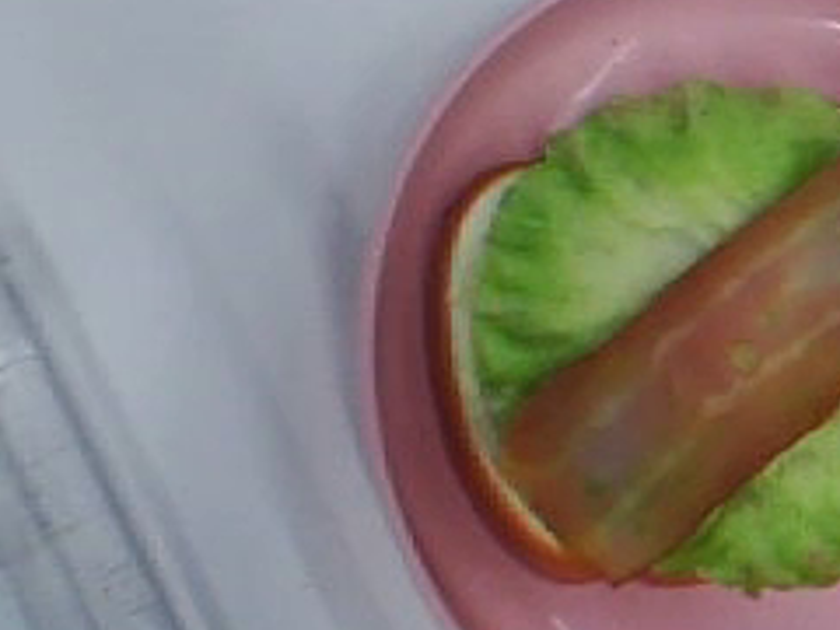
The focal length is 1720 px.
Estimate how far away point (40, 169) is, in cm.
38.7
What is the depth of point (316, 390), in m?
0.390
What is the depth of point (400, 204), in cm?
37.3
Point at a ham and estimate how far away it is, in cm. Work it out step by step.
Pixel: (754, 344)
Edges: (690, 268), (821, 419)
Span in pixels = sqrt((821 - 690)^2 + (419 - 268)^2) = 200 px
Real span: about 4.4 cm
Depth = focal length * real span / span in pixels = 1720 * 4.4 / 200 = 37.8 cm
